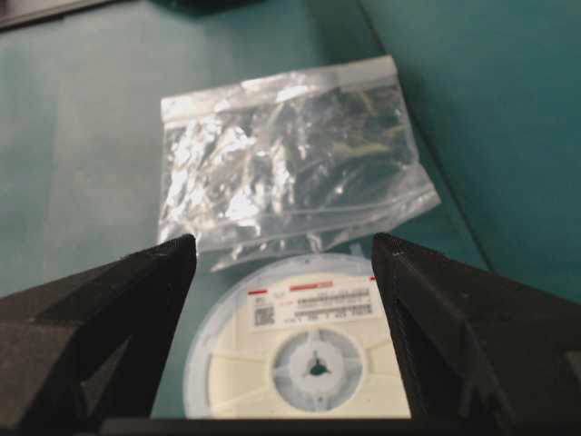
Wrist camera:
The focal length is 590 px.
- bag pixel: (291, 163)
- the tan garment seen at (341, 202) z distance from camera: not found
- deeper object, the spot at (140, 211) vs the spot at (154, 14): the spot at (154, 14)
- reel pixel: (299, 355)
